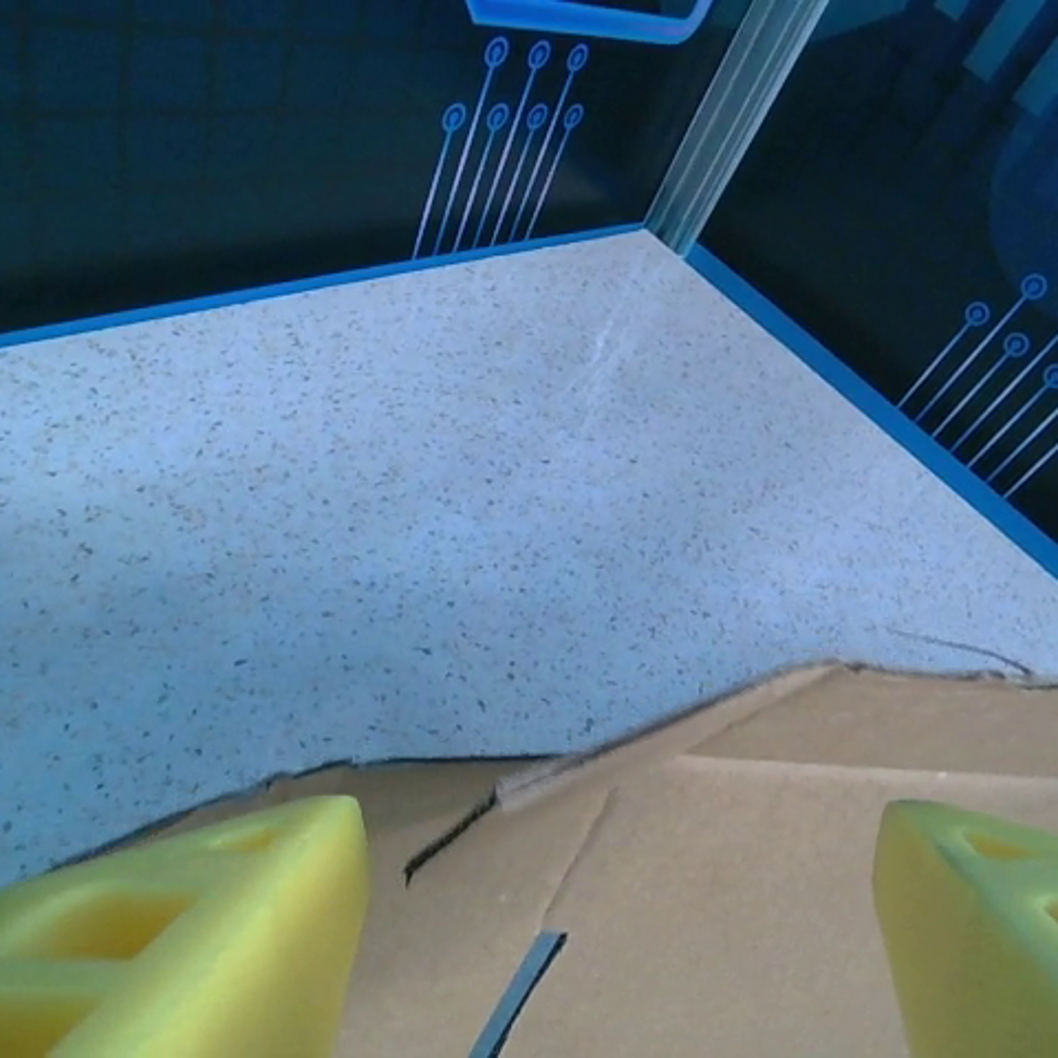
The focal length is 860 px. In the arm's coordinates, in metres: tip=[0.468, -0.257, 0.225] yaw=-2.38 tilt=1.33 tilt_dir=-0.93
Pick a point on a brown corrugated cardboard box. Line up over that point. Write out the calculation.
Brown corrugated cardboard box: at (693, 854)
Where the gripper would land: below the image
Offset right in the image: about 0.041 m
Offset up in the image: about 0.033 m
Image right, in the arm's axes = (cos(yaw), sin(yaw)) = (cos(-2.38), sin(-2.38)) = (-0.724, -0.690)
Image up, in the arm's axes = (-sin(yaw), cos(yaw)) = (0.690, -0.724)
Move = offset right * image right + offset up * image up = 0.041 * (-0.724, -0.690) + 0.033 * (0.690, -0.724) = (-0.007, -0.052) m
Target = tip + move = (0.468, -0.257) + (-0.007, -0.052) = (0.461, -0.309) m
Distance to move = sqrt((-0.007)^2 + (-0.052)^2) = 0.052 m
Already lined up (within 0.02 m)? 0.052 >= 0.02, so no
